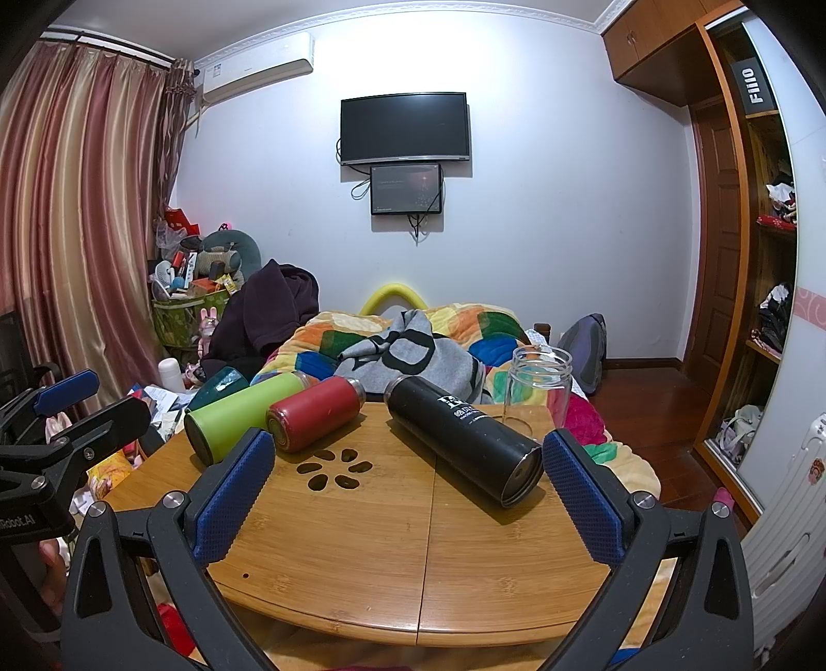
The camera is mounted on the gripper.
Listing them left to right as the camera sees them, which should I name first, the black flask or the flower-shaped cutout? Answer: the flower-shaped cutout
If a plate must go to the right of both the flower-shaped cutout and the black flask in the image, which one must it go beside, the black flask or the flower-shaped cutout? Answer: the black flask
